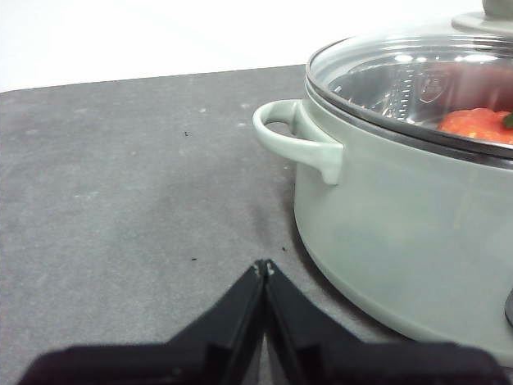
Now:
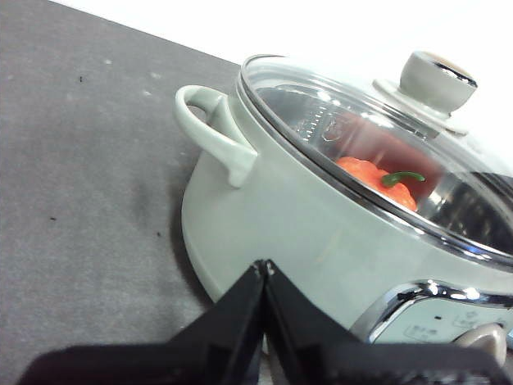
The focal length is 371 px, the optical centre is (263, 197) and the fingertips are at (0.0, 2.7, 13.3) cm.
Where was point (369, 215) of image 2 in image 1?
[496, 170]
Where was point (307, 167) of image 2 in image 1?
[402, 143]
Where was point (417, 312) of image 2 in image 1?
out of view
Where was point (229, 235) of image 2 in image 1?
[343, 233]
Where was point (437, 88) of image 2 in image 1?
out of view
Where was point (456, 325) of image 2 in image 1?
out of view
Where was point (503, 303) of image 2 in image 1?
out of view
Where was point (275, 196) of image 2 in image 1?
[376, 181]
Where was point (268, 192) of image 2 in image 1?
[367, 180]
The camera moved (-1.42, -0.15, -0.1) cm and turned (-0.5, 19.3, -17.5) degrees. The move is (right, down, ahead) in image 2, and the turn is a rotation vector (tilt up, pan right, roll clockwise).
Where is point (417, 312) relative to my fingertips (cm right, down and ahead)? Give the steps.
Same point in image 1: out of view, so can't triangulate
Estimated depth ≈ 18.1 cm
Right of the camera = (x - centre x) * depth / focal length = (417 - 263) * 18.1 / 371 = 7.5 cm
Down from the camera = (y - centre y) * depth / focal length = (312 - 197) * 18.1 / 371 = 5.6 cm
Offset = (right, down, depth) - fingertips = (7.5, 5.6, 18.1) - (0.0, 2.7, 13.3) = (7.5, 2.9, 4.8) cm
Between the fingers? no
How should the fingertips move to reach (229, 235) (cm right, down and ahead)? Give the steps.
Same point in image 1: (343, 233)
Lens distortion: small
Without the rotation = (343, 233) rotated by (0.5, -19.3, 17.5) degrees = (205, 233)
Shift in x = 205 - 229 = -24 px
Pixels from centre = 205 - 263 = -58 px
Depth = (focal length * move right - pixels from centre * move ahead) / shift = (371 * (-1.42) - (-58) * (-0.1)) / (-24) = (-526.82 - 5.8) / (-24) = -532.62 / (-24) = 22.2 cm
Right of the camera = (x - centre x) * depth / focal length = (229 - 263) * 22.2 / 371 = -2.0 cm
Down from the camera = (y - centre y) * depth / focal length = (235 - 197) * 22.2 / 371 = 2.3 cm
Offset = (right, down, depth) - fingertips = (-2.0, 2.3, 22.2) - (0.0, 2.7, 13.3) = (-2.0, -0.4, 8.9) cm
Between the fingers? no
